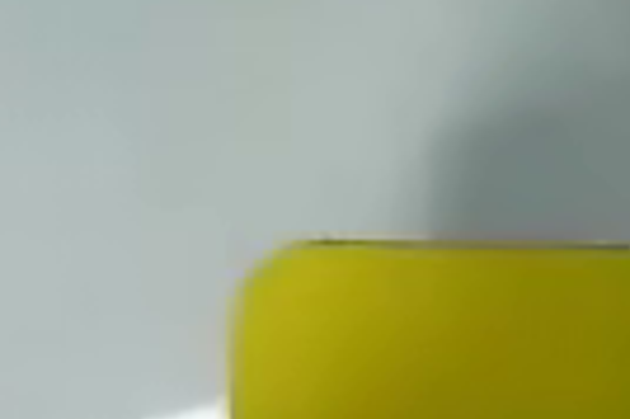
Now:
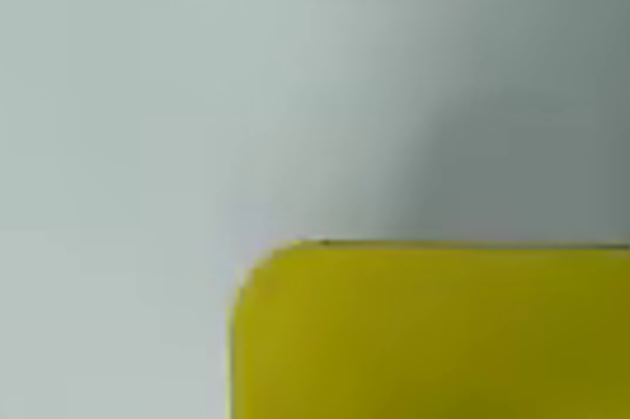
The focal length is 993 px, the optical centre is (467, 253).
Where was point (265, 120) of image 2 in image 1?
out of view
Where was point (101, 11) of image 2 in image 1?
out of view
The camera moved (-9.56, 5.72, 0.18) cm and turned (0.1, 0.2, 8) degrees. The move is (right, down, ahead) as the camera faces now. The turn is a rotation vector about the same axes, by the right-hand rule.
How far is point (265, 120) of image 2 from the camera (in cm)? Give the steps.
In image 1: out of view, so can't triangulate
Estimated depth ~ 16.6 cm
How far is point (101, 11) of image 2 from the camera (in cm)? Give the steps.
In image 1: out of view, so can't triangulate
Estimated depth ~ 16.4 cm
